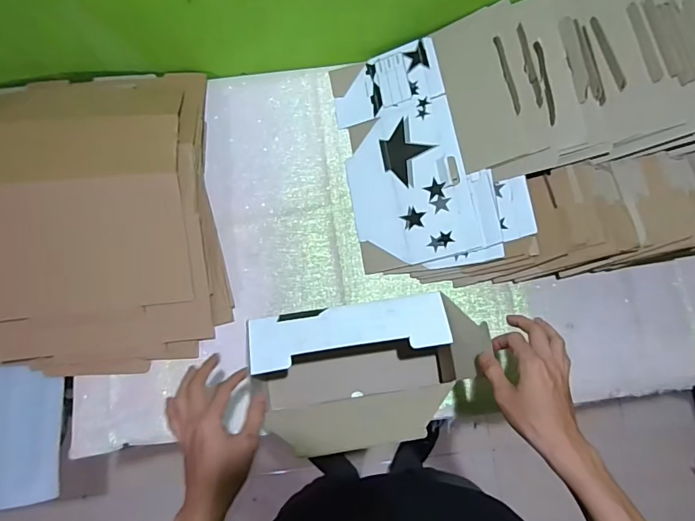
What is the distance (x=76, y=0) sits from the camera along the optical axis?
2.143ft

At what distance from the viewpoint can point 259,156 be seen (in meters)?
0.80

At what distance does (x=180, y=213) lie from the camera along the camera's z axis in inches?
26.91

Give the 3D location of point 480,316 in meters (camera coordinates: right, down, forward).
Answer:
(0.211, 0.090, 0.724)

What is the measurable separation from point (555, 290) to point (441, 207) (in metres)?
0.23

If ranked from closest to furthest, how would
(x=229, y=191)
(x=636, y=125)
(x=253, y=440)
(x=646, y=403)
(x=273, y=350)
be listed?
1. (x=253, y=440)
2. (x=273, y=350)
3. (x=636, y=125)
4. (x=229, y=191)
5. (x=646, y=403)

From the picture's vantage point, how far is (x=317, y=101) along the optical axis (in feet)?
2.71

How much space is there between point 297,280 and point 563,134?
0.46 metres

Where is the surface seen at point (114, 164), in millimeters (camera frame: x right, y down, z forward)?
(-413, -171, 812)

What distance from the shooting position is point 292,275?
751mm

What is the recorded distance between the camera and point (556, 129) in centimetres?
67.0

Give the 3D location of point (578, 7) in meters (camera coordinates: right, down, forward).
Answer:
(0.353, -0.387, 0.699)

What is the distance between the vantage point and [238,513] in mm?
1360

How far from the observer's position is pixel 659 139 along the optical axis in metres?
0.65

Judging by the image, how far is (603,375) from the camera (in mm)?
704

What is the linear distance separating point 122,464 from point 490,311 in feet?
4.22

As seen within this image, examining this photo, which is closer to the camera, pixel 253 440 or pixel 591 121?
pixel 253 440

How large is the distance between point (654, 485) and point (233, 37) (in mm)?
1676

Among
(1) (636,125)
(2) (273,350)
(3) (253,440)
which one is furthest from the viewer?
(1) (636,125)

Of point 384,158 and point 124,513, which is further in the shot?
point 124,513

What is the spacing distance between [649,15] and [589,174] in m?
0.25

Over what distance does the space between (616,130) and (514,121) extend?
141mm

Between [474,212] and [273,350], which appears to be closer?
[273,350]
